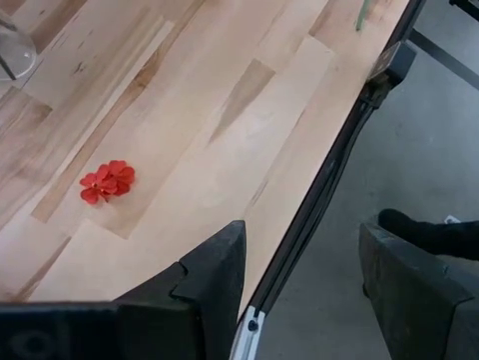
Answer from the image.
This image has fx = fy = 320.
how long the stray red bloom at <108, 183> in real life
Around 5.2 cm long.
